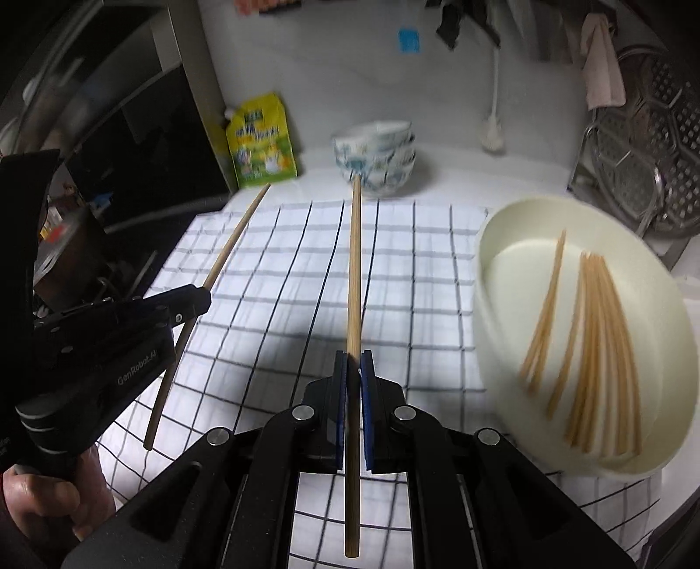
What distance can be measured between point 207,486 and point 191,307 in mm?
131

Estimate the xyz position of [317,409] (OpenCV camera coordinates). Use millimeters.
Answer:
(-11, 36, 81)

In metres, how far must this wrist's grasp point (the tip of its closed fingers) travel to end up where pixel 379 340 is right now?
0.12

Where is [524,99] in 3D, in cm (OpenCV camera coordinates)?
(29.2, -33.6, 28.7)

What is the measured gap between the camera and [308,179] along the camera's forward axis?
17.98 inches

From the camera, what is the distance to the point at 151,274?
0.36 metres

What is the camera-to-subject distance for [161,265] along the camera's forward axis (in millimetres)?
371

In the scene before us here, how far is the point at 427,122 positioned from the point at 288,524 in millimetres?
503

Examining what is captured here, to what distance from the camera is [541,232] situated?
25.3 centimetres

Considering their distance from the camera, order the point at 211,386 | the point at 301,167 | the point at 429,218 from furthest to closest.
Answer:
the point at 301,167 → the point at 429,218 → the point at 211,386

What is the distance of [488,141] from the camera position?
0.36 meters

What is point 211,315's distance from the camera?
284 millimetres

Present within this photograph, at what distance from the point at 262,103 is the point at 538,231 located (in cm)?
48.3

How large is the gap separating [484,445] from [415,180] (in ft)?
1.41

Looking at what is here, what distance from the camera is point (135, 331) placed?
88 mm

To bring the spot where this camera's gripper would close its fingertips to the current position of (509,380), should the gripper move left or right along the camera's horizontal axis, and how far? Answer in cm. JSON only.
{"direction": "right", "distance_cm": 8.9}

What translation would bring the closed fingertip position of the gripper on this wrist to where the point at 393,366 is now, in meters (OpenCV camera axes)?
(0.035, 0.022, 0.096)

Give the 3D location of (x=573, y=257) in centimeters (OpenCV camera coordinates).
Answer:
(26.8, -5.0, 24.0)

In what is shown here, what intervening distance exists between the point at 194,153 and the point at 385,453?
0.54 meters

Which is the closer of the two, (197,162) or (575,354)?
(575,354)

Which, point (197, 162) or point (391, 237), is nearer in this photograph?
point (391, 237)

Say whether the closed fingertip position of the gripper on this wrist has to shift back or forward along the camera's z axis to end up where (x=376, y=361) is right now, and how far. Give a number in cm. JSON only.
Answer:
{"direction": "forward", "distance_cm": 10.0}

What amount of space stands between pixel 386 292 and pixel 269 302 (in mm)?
127

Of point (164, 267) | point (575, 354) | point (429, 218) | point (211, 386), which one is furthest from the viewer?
point (164, 267)

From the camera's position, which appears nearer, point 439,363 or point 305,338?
point 439,363

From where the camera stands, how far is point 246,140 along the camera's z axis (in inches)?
16.35

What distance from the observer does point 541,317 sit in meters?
0.20
